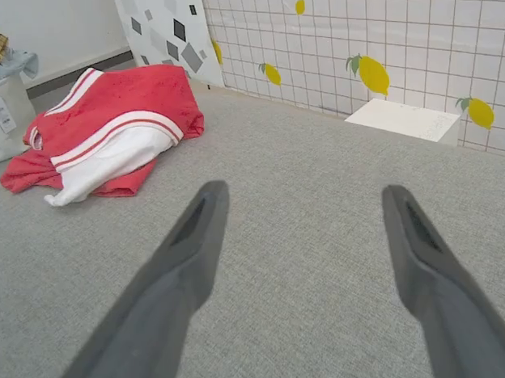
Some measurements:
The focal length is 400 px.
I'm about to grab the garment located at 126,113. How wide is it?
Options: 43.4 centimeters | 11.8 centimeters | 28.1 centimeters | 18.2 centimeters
18.2 centimeters
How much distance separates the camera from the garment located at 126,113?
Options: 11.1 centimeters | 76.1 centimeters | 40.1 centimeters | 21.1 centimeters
40.1 centimeters
